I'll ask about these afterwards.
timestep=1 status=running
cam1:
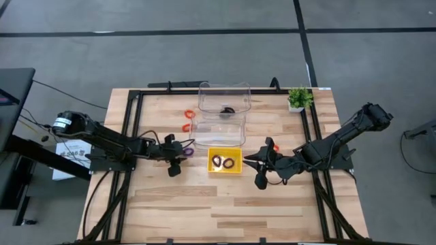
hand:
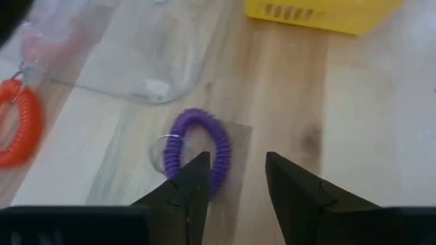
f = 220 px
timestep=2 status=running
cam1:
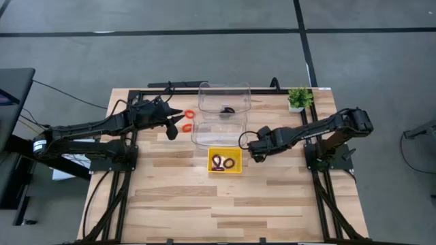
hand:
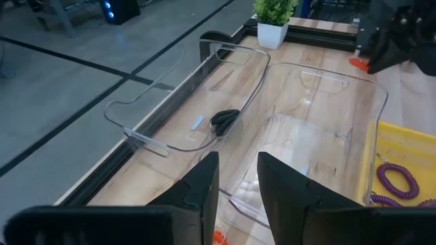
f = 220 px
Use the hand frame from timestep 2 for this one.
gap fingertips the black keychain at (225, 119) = 30 centimetres.
